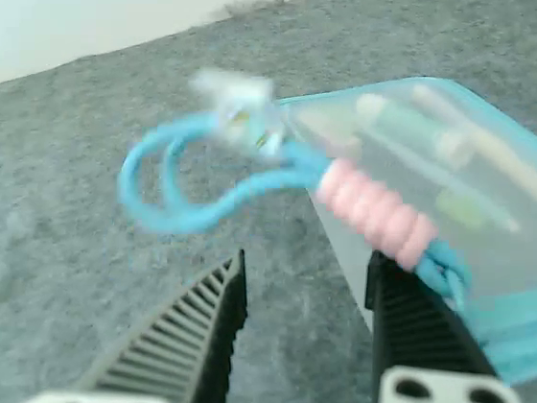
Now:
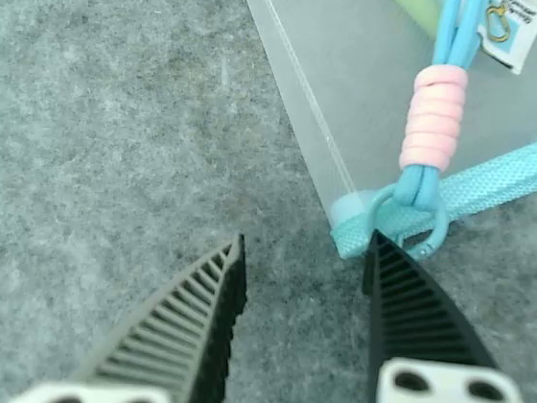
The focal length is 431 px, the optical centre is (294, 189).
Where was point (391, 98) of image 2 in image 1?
hidden
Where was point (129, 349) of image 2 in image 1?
on the gripper
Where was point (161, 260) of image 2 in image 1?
out of view
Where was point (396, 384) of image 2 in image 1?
on the gripper
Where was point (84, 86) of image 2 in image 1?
hidden
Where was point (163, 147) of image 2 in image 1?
[254, 364]
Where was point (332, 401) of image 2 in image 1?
out of view
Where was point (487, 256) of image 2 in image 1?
out of view
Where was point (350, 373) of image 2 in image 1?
out of view
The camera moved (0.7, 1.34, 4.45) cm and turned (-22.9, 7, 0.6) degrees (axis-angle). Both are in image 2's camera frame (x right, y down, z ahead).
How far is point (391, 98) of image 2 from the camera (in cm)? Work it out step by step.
Match in image 1: hidden, so can't triangulate
Estimated depth ≈ 16.8 cm
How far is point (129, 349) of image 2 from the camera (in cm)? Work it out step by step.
Match in image 1: it moves with the camera, so can't triangulate
Estimated depth ≈ 8.7 cm
